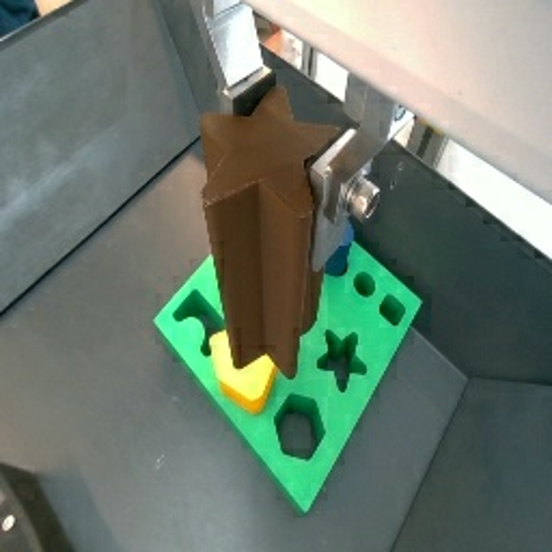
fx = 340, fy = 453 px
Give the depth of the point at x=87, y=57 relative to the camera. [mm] 491 millimetres
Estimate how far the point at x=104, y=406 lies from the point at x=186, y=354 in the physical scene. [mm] 121 millimetres
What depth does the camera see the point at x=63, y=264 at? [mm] 482 millimetres
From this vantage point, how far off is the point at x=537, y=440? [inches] 12.9 inches
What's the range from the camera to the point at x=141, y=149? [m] 0.532 metres
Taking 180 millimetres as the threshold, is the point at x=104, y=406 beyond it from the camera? yes
